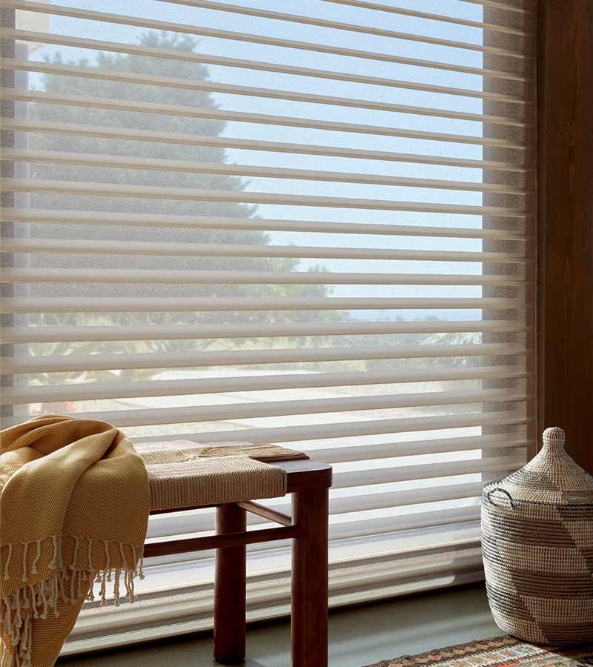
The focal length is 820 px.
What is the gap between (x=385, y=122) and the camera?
250 centimetres

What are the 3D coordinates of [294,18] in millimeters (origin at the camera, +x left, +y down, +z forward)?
(5, -887, 2320)

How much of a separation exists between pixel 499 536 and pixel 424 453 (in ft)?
1.43

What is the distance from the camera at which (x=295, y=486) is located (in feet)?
5.44

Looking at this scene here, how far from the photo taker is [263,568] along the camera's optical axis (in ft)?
7.65

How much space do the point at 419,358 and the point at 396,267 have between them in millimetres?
295

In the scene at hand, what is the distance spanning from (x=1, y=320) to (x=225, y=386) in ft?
1.96

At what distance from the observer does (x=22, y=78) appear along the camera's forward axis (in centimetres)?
203

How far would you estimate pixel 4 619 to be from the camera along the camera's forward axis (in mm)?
1374

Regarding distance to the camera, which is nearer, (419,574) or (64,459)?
(64,459)

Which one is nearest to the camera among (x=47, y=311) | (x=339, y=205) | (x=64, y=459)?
(x=64, y=459)

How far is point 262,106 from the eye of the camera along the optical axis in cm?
230

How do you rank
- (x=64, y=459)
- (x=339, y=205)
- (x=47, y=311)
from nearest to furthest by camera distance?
(x=64, y=459)
(x=47, y=311)
(x=339, y=205)

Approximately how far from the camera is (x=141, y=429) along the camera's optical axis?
2160mm

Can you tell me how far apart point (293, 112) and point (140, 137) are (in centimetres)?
48

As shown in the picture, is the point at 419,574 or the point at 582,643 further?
the point at 419,574

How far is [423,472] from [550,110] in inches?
49.4

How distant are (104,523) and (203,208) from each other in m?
1.04

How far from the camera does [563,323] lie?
2717 millimetres

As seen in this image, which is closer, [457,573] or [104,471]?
[104,471]

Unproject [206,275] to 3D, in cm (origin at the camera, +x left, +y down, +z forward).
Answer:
(24, -16, 221)

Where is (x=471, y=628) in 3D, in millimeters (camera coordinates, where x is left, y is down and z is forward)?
(-487, 821, 2289)

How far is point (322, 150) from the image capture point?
2.36m
